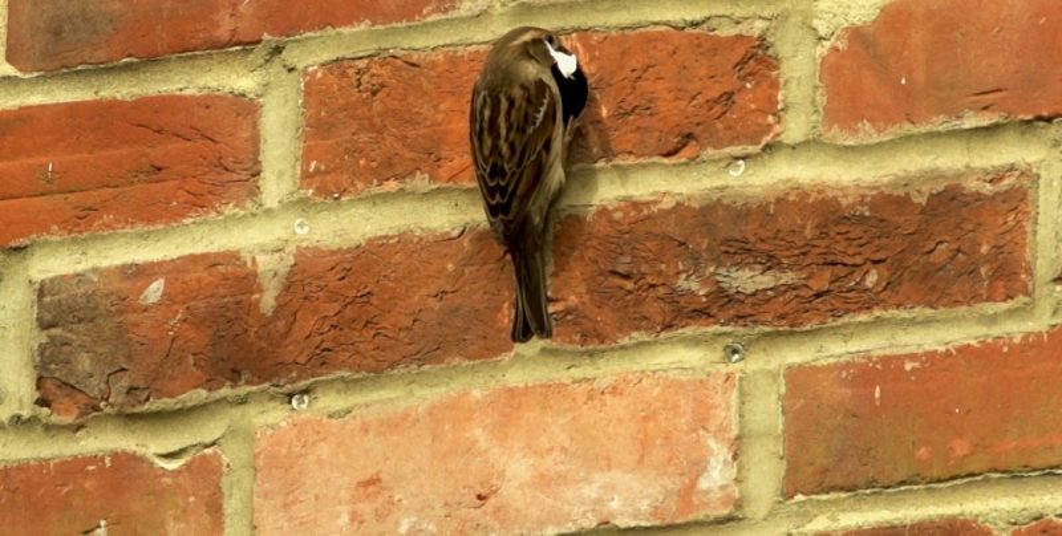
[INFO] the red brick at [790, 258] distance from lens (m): 1.41
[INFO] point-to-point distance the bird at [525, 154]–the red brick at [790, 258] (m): 0.14
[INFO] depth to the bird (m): 1.48
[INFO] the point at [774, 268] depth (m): 1.41
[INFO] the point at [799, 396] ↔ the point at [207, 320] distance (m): 0.27
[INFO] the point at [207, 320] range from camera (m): 1.43
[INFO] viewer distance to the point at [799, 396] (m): 1.39
